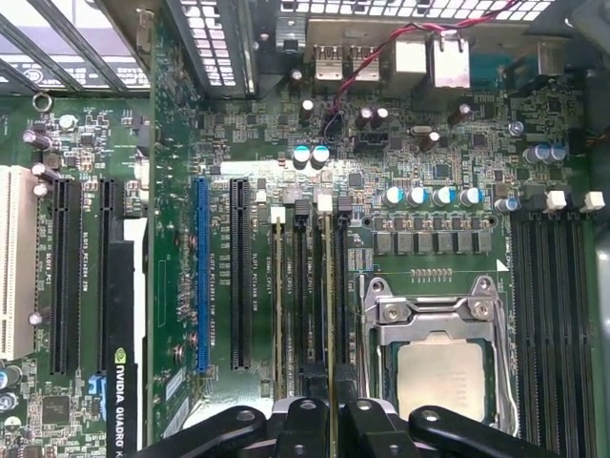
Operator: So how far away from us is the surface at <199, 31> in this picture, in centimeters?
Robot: 13.3 cm
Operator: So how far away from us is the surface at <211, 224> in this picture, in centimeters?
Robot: 18.5 cm
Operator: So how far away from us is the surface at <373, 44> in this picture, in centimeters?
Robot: 17.5 cm
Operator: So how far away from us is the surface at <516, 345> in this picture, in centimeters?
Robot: 19.2 cm
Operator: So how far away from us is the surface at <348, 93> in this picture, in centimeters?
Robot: 19.1 cm
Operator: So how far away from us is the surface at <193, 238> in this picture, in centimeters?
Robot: 16.6 cm
